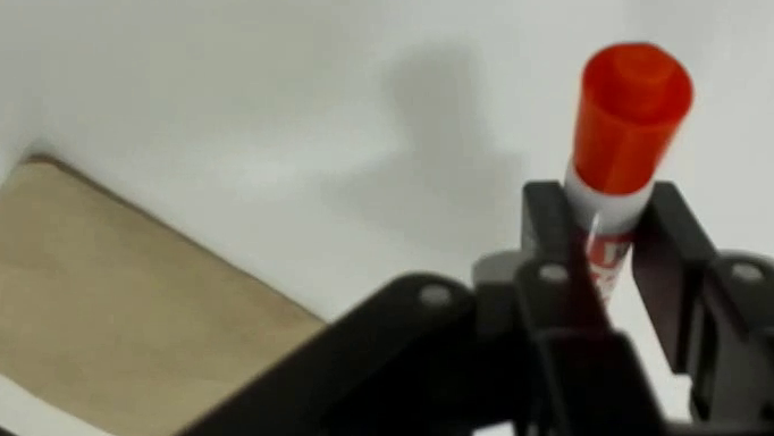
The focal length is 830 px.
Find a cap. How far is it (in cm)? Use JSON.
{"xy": [634, 77], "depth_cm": 12.8}
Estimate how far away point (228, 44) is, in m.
0.20
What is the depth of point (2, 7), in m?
0.20
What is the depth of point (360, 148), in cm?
21.2
